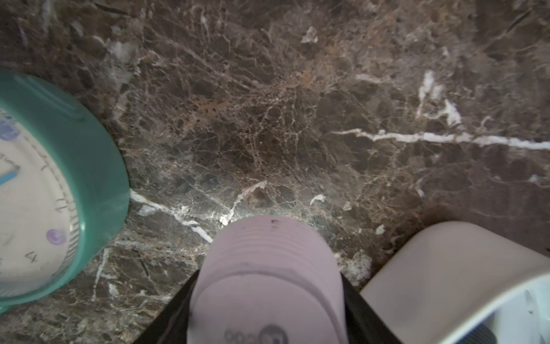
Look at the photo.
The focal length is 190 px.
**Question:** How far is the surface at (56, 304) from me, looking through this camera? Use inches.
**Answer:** 6.3

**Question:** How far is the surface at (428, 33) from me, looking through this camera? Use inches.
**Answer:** 4.7

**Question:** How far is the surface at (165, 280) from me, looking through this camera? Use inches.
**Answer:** 6.3

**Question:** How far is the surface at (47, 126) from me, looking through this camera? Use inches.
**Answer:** 3.5

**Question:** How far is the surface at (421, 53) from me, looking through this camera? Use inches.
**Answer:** 4.8

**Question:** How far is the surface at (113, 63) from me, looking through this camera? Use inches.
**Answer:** 4.5

